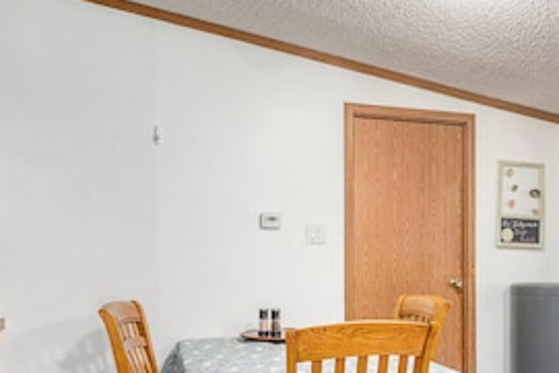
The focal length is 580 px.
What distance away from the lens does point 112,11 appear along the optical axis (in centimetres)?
325

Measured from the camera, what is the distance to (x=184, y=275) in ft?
10.3

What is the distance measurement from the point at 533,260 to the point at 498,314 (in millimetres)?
427

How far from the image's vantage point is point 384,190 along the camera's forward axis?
3512mm

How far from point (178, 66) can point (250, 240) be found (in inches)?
40.2

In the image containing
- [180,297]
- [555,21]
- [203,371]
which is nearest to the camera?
[203,371]

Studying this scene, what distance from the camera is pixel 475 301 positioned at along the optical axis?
137 inches

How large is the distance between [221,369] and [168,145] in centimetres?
146

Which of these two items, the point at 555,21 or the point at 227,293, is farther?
the point at 227,293

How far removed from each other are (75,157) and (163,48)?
761mm

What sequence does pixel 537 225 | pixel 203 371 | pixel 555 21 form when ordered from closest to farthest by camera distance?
pixel 203 371 → pixel 555 21 → pixel 537 225

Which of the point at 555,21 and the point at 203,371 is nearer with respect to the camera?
the point at 203,371

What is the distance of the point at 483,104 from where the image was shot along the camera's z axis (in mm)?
3703

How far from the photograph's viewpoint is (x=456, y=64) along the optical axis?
3268 millimetres

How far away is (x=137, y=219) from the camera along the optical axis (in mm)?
3114

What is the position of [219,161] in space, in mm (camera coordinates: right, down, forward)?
(-324, -116, 3269)

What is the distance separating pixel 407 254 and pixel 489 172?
2.51 ft

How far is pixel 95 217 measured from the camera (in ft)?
10.1

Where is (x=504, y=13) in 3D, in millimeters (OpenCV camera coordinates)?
(1001, -749, 2625)

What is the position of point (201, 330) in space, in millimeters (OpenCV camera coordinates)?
(-423, 799, 3097)

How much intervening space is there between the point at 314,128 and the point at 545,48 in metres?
1.28

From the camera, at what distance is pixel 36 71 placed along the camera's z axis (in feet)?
10.2

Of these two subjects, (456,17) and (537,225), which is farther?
(537,225)
